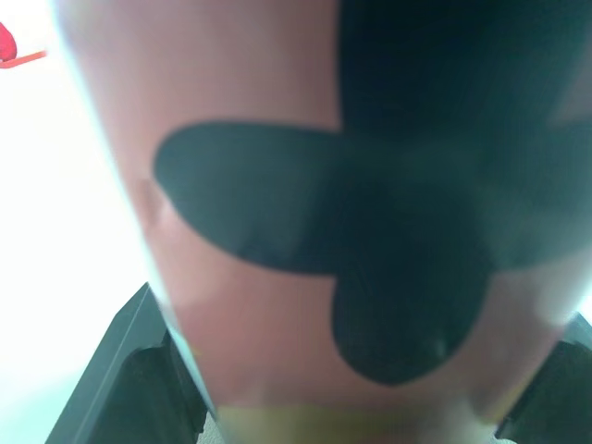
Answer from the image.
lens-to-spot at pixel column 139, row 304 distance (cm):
6.8
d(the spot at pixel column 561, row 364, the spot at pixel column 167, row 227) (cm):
7.1
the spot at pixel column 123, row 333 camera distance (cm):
6.4
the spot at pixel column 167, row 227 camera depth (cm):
5.8
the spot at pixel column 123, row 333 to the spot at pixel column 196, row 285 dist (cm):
1.7
